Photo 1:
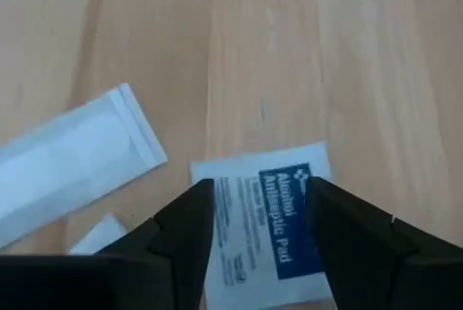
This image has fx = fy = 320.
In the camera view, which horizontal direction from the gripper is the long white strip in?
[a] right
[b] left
b
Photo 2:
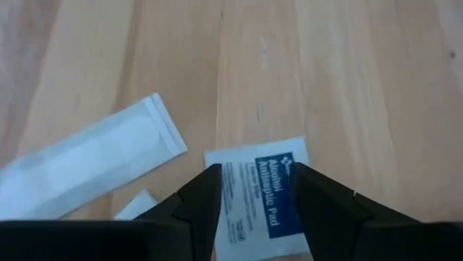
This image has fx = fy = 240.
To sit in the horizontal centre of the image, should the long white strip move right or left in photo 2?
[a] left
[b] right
b
